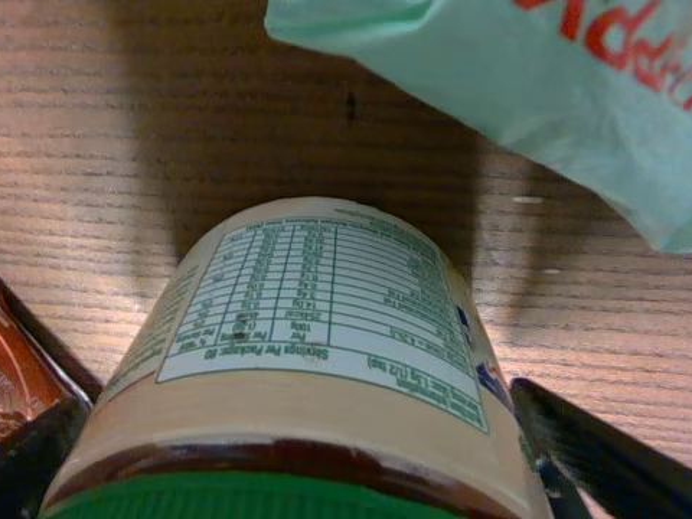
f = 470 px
What vertical jog, in the gripper's frame, puts the fingertips in line with the teal packet? -> 6.8 cm up relative to the gripper axis.
Is the green cap inside 3.3 cm of the manipulator's finger tips? -> no
how much do we shift the wrist sideways to center the fingers on the teal packet -> Estimate: 3.1 cm right.
